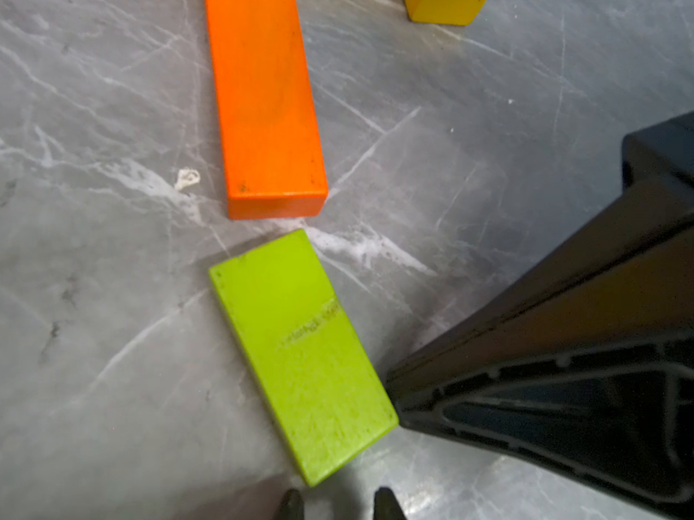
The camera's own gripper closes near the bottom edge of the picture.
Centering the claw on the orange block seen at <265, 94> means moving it 23 mm to the left and 90 mm up.
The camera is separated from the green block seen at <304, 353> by 98 mm.
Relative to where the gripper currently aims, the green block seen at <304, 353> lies 10 mm to the left and 32 mm up.
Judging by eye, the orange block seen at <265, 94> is 110 mm from the camera.
